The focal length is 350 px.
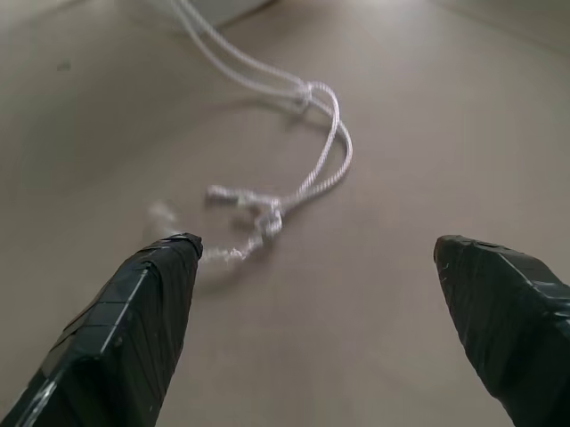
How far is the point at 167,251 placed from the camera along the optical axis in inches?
3.24

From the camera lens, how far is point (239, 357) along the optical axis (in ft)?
0.328

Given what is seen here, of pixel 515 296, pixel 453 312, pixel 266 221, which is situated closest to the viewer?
pixel 515 296

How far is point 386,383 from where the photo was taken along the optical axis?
3.36 inches

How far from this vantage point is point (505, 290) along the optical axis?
0.070m

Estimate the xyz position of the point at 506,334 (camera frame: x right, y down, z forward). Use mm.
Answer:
(45, 24, 69)

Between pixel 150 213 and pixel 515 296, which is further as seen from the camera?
pixel 150 213

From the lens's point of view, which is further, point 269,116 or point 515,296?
point 269,116

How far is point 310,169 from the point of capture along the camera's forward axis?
0.168m

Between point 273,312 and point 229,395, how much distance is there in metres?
0.035

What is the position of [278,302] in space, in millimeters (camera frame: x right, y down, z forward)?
(-1, 31, 124)

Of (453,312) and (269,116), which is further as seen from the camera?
(269,116)

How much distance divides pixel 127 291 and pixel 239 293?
66mm

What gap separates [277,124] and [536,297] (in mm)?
145

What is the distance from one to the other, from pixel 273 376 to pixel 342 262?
56 millimetres

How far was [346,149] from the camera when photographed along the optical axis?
6.80 inches

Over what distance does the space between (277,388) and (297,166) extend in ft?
0.339

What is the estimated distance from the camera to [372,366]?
90 mm

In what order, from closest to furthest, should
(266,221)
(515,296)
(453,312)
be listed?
(515,296)
(453,312)
(266,221)

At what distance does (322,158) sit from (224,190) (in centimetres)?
5.0

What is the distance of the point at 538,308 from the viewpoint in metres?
0.061

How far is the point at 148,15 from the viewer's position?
0.231 meters

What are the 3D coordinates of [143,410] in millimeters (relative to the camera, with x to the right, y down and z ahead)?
(-25, 36, 64)
